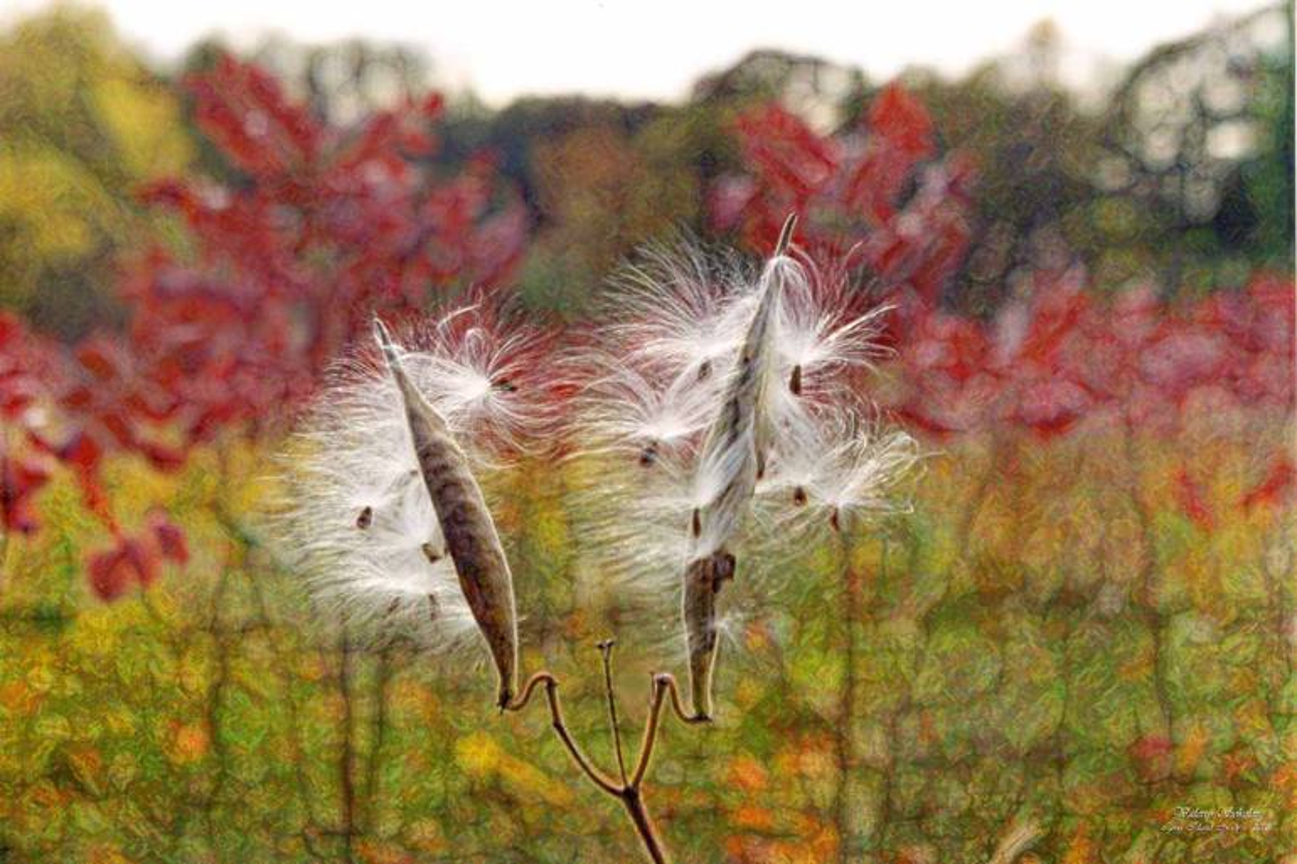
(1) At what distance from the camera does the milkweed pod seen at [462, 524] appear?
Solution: 52.9 cm
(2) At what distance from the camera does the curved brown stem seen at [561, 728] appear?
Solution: 53.7 cm
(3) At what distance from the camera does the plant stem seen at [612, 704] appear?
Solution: 54.4 cm
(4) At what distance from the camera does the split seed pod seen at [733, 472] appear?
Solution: 52.8 cm
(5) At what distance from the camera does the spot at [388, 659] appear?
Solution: 54.2 cm
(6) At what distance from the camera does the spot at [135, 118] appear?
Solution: 53.3 cm
